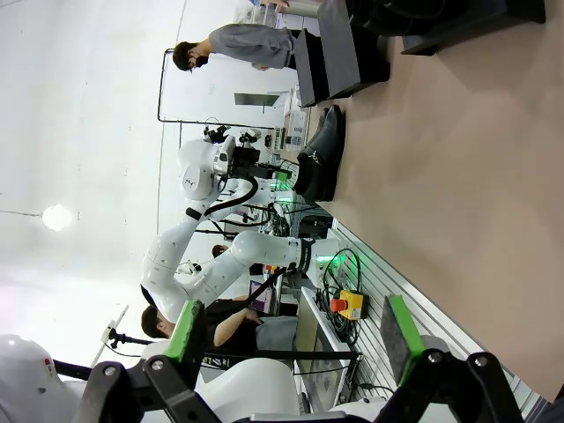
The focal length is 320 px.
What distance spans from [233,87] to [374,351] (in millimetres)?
4351

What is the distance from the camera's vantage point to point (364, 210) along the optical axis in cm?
65.9

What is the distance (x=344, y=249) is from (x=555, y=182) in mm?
888

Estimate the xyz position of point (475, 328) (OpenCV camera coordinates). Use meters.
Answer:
(0.217, 0.125, 0.299)

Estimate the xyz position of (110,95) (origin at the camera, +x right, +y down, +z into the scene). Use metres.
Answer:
(-2.502, -1.772, 3.940)

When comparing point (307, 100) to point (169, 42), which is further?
point (169, 42)

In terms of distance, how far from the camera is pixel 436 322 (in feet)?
1.85

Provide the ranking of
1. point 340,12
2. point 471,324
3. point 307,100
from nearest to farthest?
point 471,324, point 340,12, point 307,100

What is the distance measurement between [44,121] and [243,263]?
4.62m

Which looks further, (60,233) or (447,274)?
(60,233)

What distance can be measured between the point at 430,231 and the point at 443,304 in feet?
0.35

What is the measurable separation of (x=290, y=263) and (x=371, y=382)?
1.674 feet

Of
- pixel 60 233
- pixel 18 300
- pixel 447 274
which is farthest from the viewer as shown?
pixel 60 233

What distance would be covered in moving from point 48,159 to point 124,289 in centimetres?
230.1

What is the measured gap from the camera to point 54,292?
3.56 meters

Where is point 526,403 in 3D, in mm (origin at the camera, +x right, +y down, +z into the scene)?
(345, 262, 297)

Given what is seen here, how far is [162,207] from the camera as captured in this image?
4523 millimetres

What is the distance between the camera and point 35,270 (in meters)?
3.89

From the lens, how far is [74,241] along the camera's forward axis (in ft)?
13.89

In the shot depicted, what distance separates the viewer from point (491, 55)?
289 millimetres

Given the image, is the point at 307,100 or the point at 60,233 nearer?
the point at 307,100

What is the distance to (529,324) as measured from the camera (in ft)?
0.73

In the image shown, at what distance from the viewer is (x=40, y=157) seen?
12.453 ft
